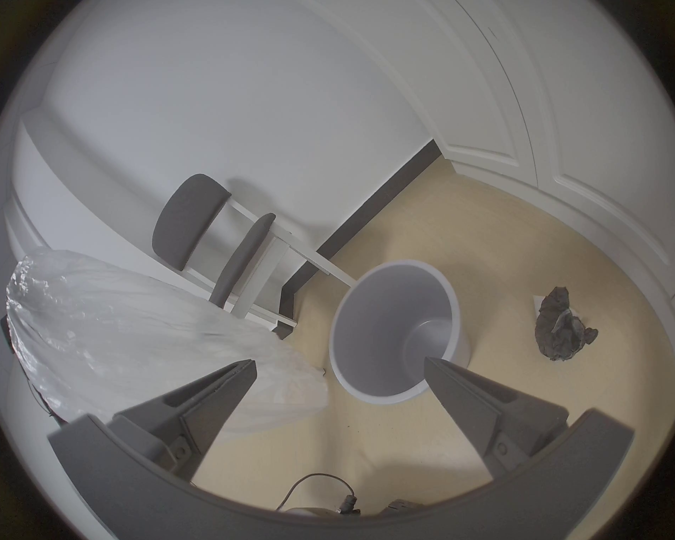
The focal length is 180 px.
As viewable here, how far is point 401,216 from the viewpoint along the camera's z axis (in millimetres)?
748

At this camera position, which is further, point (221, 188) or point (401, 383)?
point (221, 188)

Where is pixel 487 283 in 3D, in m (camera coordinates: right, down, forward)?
(0.367, 0.034, 0.369)

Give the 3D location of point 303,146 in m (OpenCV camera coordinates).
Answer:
(-0.143, -0.519, 0.671)

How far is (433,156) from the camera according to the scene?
74.7 cm

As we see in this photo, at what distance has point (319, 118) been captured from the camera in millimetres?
612

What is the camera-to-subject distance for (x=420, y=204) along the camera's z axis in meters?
0.700

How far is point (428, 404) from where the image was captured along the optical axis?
0.328m

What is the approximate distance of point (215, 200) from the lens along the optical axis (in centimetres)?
61.3

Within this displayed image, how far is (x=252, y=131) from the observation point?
23.55 inches

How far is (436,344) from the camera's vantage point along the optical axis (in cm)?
38.8

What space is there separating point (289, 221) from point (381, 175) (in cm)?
49.5

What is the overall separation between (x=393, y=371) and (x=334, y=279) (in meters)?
0.555

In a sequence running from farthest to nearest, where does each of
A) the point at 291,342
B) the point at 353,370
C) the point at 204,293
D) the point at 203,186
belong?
the point at 291,342
the point at 204,293
the point at 203,186
the point at 353,370

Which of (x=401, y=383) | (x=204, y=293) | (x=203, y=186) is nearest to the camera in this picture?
(x=401, y=383)

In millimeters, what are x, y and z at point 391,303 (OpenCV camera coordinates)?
(117, 72, 386)

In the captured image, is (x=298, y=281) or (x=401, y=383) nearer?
(x=401, y=383)

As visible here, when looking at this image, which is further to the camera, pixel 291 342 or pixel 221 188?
pixel 291 342

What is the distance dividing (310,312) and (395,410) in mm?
606

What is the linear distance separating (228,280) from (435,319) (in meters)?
0.504

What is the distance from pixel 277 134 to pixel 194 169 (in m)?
0.414

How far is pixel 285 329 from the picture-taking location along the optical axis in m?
0.897

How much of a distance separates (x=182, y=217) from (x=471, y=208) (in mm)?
1059
